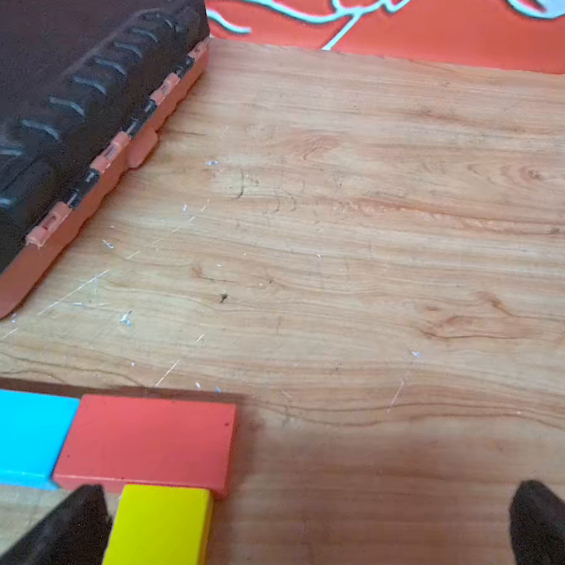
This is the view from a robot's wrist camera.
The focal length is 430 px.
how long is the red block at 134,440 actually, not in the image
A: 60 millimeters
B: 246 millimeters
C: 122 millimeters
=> A
